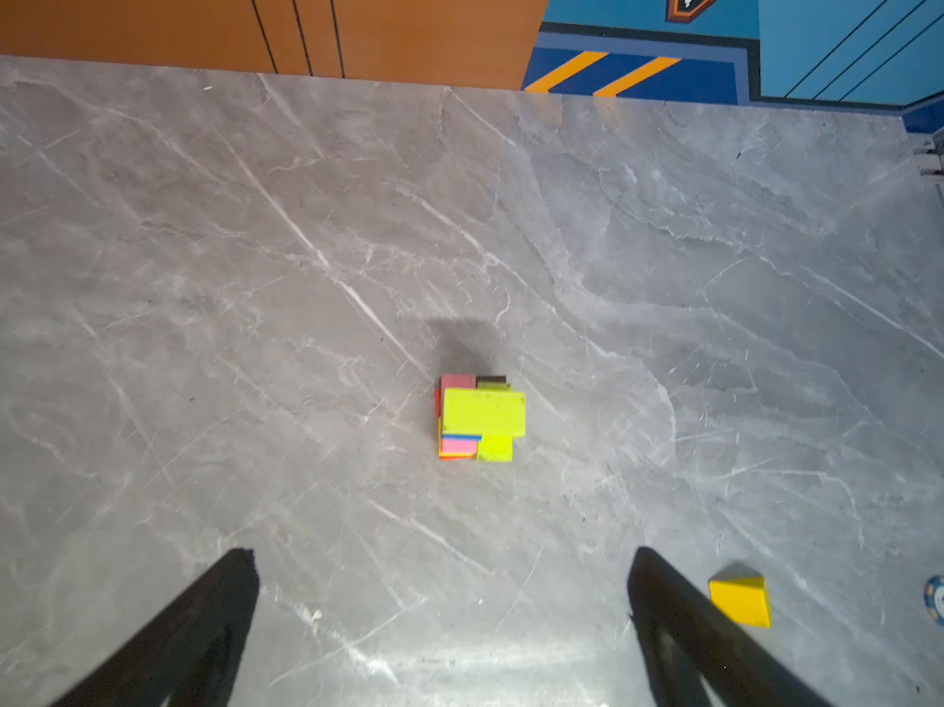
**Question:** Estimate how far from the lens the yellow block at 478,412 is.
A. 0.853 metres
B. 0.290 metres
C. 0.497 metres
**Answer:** B

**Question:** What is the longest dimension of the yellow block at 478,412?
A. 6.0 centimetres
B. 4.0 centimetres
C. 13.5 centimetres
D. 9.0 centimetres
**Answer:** A

